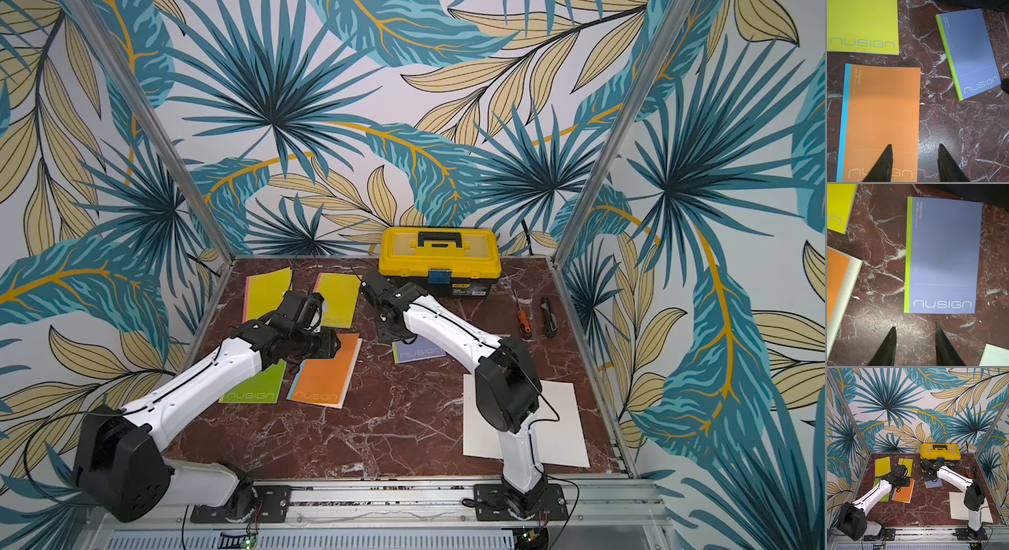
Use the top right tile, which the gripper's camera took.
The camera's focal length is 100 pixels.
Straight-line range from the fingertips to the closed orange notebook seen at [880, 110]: 0.13m.
